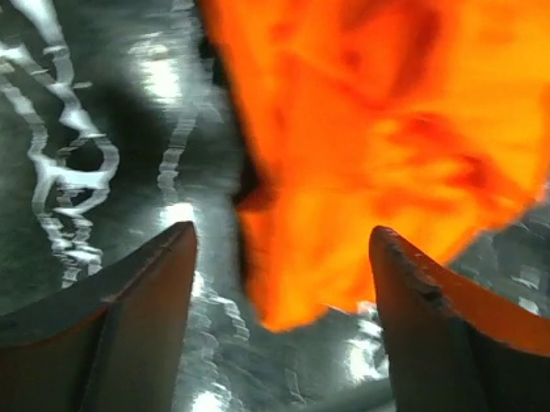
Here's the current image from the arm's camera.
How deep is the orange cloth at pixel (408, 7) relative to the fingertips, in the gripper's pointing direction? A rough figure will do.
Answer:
83 mm
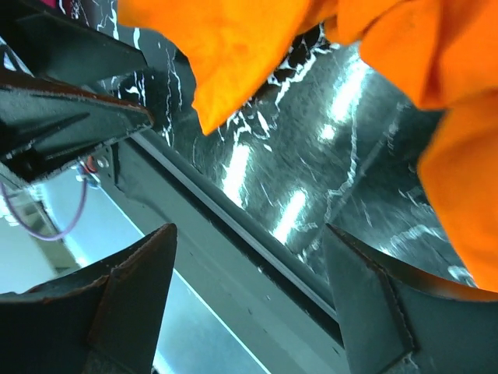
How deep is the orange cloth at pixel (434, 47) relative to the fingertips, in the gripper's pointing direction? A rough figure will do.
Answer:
25 mm
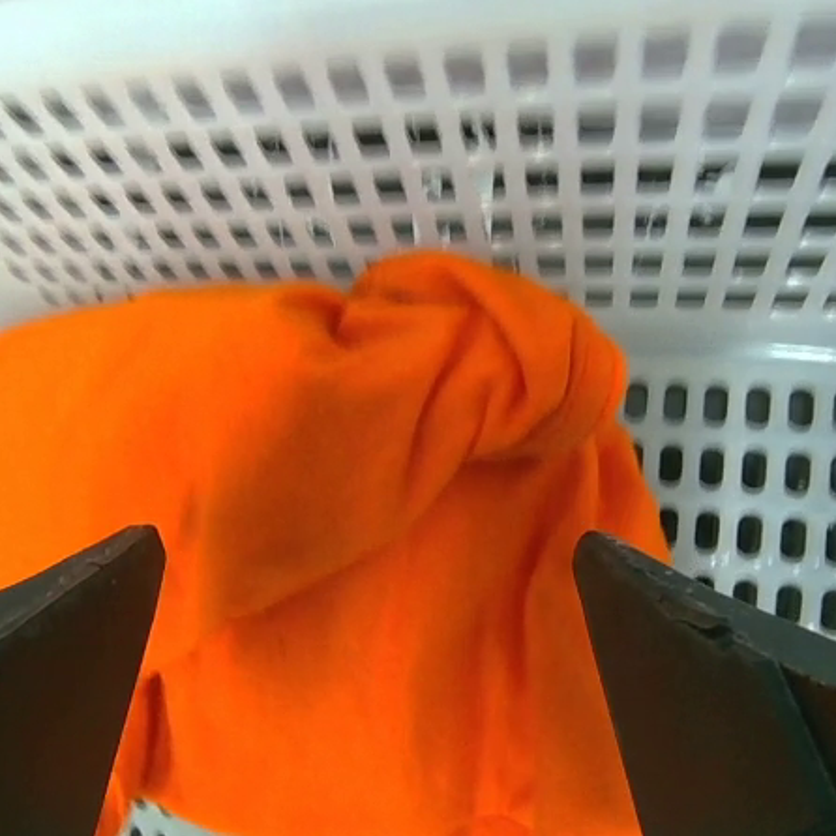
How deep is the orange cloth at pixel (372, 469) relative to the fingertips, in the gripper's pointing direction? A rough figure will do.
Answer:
12 mm
